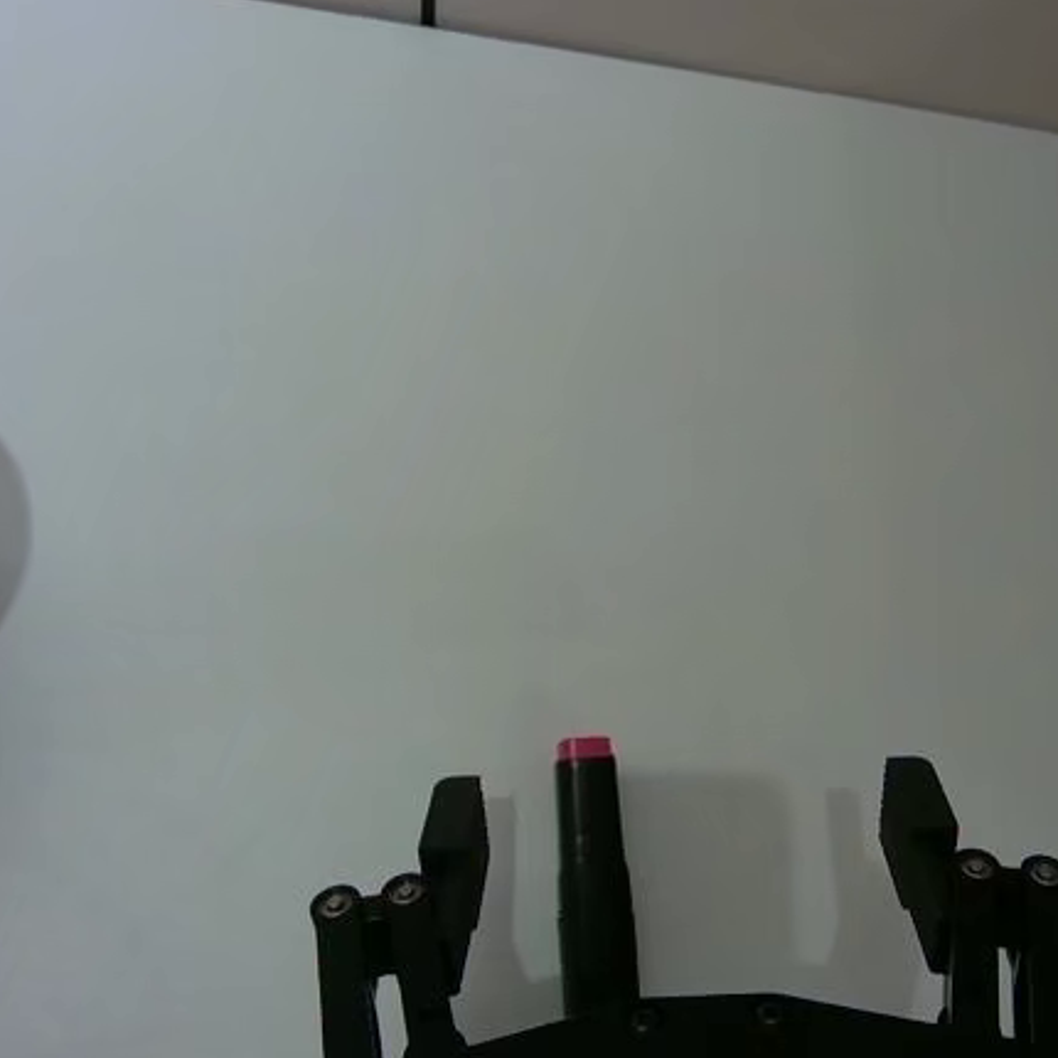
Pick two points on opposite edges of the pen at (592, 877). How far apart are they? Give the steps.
True span: about 1.5 cm
Edges: (560, 879), (628, 875)
Apparent span = sqrt((628 - 560)^2 + (879 - 875)^2) = 68 px
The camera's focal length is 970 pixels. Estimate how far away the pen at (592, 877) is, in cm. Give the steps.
Depth = focal length * true span / apparent span = 970 * 1.5 / 68 = 21.4 cm
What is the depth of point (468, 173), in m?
0.305
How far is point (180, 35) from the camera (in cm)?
30.3
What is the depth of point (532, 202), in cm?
30.6
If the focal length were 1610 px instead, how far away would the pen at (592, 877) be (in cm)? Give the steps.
Depth = focal length * true span / apparent span = 1610 * 1.5 / 68 = 35.5 cm
